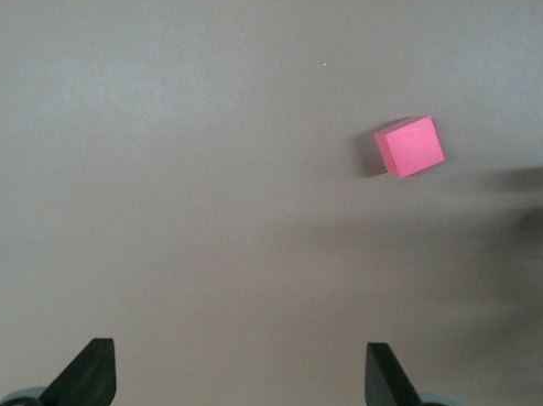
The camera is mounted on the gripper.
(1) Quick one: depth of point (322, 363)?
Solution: Approx. 0.651 m
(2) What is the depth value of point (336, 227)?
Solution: Approx. 0.610 m
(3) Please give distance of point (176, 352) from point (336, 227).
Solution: Approx. 0.310 m
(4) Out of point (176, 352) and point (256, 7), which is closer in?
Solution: Point (256, 7)
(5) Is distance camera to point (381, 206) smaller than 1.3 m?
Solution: Yes
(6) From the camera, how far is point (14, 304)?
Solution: Approx. 0.635 m
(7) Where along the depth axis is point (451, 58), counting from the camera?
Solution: Approx. 0.565 m
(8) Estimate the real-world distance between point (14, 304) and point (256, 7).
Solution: Approx. 0.555 m
